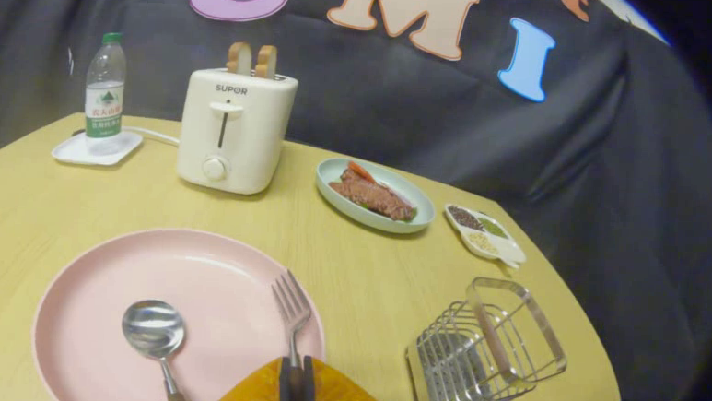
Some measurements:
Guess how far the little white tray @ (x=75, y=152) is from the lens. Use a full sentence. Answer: The distance from the camera to the little white tray @ (x=75, y=152) is 0.301m.
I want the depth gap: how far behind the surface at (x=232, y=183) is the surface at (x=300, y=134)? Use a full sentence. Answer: Relative to the camera, the surface at (x=300, y=134) is deeper than the surface at (x=232, y=183) by 0.420m.
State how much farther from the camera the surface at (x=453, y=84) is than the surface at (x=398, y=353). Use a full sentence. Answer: Compared with the surface at (x=398, y=353), the surface at (x=453, y=84) is farther from the lens by 0.516m.
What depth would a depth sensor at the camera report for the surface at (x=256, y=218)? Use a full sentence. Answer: The surface at (x=256, y=218) has a depth from the camera of 0.340m.
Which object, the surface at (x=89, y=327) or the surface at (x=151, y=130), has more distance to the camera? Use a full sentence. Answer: Of the surface at (x=89, y=327) and the surface at (x=151, y=130), the camera is farther from the surface at (x=151, y=130).
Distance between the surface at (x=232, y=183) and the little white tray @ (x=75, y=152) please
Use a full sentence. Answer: The straight-line distance between the surface at (x=232, y=183) and the little white tray @ (x=75, y=152) is 0.275m.
